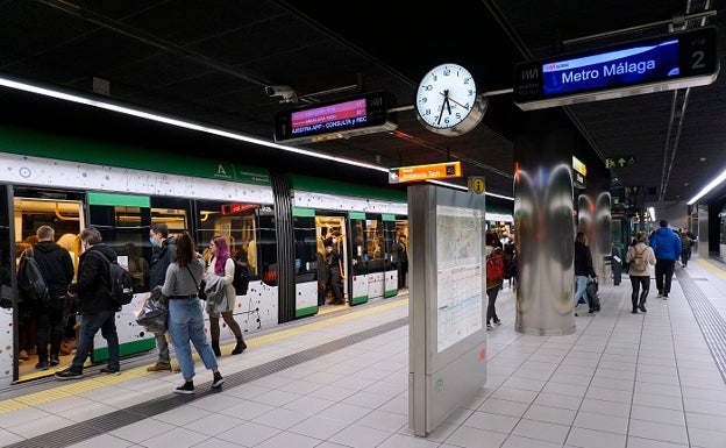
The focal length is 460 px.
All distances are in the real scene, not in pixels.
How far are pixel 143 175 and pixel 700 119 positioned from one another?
7998mm

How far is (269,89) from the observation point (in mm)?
4953

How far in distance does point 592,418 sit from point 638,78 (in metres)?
2.47

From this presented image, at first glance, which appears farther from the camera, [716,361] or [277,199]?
[277,199]

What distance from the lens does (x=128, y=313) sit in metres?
5.29

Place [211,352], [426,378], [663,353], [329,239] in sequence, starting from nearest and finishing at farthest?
[426,378], [211,352], [663,353], [329,239]

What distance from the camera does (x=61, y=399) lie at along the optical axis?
161 inches

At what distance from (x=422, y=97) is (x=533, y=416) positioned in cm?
289

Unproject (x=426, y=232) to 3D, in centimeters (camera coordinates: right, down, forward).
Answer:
(44, 6, 321)

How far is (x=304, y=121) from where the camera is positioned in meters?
4.87

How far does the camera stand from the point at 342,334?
21.7ft

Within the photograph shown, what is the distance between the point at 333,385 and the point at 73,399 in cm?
230

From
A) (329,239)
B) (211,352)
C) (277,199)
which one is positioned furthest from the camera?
(329,239)

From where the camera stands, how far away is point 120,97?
5145 millimetres

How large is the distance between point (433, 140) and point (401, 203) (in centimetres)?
363

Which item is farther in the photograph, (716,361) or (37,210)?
(37,210)

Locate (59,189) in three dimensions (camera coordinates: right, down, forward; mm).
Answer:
(-3132, -361, 4781)

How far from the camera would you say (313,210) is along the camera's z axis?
8422 mm

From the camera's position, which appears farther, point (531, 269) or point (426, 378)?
point (531, 269)

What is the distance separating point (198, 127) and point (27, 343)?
135 inches

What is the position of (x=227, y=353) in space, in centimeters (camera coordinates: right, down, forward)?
(-167, 159, 569)

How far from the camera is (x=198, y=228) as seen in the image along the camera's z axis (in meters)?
6.18

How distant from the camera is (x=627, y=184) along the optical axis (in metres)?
18.1
